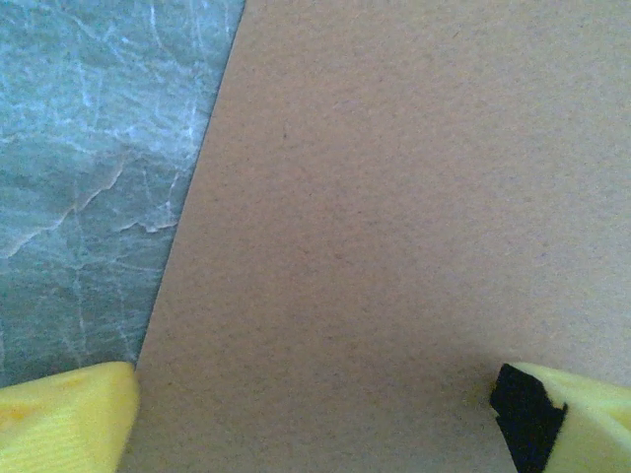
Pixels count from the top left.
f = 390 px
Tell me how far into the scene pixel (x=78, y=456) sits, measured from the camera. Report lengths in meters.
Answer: 0.074
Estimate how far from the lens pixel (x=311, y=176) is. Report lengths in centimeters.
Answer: 10.3
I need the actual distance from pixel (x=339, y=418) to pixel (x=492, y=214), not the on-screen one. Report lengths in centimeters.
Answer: 7.0
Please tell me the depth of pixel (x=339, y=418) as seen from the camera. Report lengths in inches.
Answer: 4.2
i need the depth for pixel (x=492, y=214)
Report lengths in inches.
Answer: 4.2
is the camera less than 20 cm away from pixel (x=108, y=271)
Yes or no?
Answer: yes
